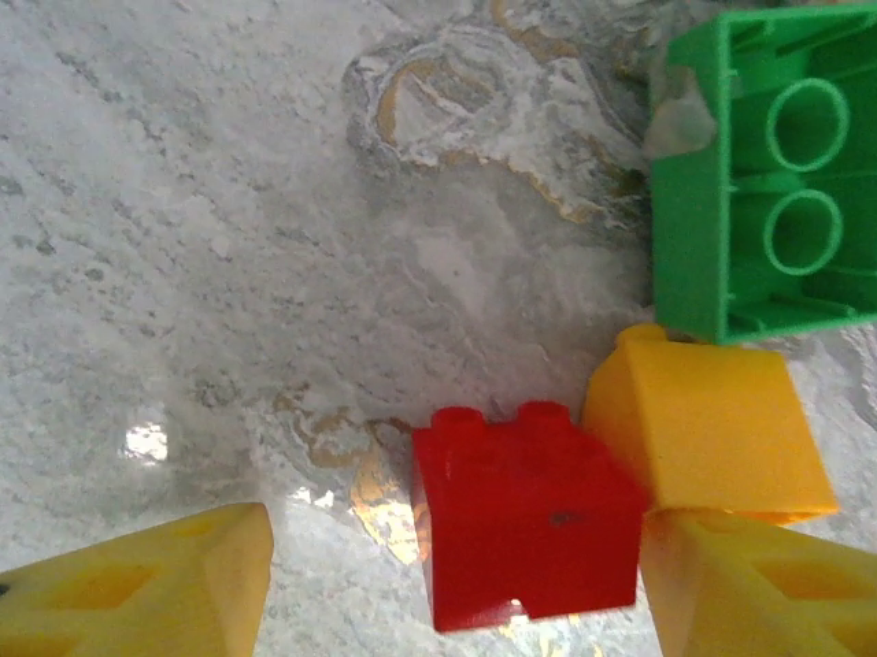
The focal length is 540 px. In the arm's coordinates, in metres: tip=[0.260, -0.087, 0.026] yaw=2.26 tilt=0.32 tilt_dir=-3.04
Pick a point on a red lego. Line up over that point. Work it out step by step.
Red lego: at (528, 513)
Going straight down, the gripper lands at: (452, 531)
Gap right in the picture ≈ 0.007 m
Gap up in the picture ≈ 0.012 m
Picture right, in the arm's axes = (cos(yaw), sin(yaw)) = (cos(2.26), sin(2.26)) = (-0.636, 0.772)
Picture up, in the arm's axes = (-sin(yaw), cos(yaw)) = (-0.772, -0.636)
Move = gap right * picture right + gap up * picture up = 0.007 * (-0.636, 0.772) + 0.012 * (-0.772, -0.636) = (-0.014, -0.002) m
New position = tip + move = (0.260, -0.087) + (-0.014, -0.002) = (0.246, -0.089) m
Length of the move = sqrt((-0.014)^2 + (-0.002)^2) = 0.014 m
Lined up before the move (within 0.02 m)? 0.014 < 0.02, so yes
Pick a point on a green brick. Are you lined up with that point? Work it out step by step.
Green brick: at (765, 215)
Going straight down, the gripper lands at: (452, 531)
Gap right in the picture ≈ 0.047 m
Gap up in the picture ≈ 0.053 m
Picture right, in the arm's axes = (cos(yaw), sin(yaw)) = (cos(2.26), sin(2.26)) = (-0.636, 0.772)
Picture up, in the arm's axes = (-sin(yaw), cos(yaw)) = (-0.772, -0.636)
Move = gap right * picture right + gap up * picture up = 0.047 * (-0.636, 0.772) + 0.053 * (-0.772, -0.636) = (-0.071, 0.003) m
New position = tip + move = (0.260, -0.087) + (-0.071, 0.003) = (0.189, -0.084) m
Length of the move = sqrt((-0.071)^2 + 0.003^2) = 0.071 m
Lined up (within 0.02 m)? 0.071 >= 0.02, so no
